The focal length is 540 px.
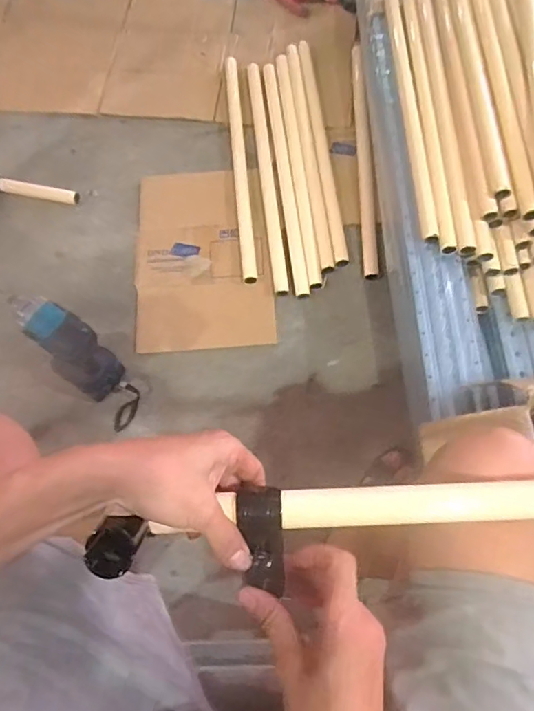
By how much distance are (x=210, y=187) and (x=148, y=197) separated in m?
0.130

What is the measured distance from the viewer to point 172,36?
51.46 inches

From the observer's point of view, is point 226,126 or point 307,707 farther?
point 226,126

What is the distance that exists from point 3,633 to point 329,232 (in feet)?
2.841

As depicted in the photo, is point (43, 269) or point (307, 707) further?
point (43, 269)

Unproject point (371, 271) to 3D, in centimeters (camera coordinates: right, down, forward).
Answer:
(19.7, -15.9, 102.0)

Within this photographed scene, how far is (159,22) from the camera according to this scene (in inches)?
52.40

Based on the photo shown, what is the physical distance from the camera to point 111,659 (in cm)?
41.1

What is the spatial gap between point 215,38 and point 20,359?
87.5cm

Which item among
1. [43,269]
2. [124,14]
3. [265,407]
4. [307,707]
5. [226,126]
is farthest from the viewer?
[124,14]

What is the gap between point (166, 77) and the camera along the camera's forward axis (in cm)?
125.2

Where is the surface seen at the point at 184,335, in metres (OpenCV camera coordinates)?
(-0.154, -0.038, 1.009)

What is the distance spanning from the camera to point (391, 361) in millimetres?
981

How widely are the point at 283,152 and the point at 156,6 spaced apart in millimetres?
581

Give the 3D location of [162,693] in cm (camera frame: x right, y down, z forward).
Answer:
(-8.2, 26.6, 42.4)

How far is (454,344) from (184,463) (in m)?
0.587

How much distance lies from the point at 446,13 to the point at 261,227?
0.521 m

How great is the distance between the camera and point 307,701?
33.1 cm

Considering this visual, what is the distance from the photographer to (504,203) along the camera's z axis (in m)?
0.851

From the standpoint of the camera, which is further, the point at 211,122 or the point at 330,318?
the point at 211,122

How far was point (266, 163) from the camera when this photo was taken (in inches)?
44.43

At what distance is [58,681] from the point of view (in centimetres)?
37.6

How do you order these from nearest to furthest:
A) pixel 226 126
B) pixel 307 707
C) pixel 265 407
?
pixel 307 707 → pixel 265 407 → pixel 226 126
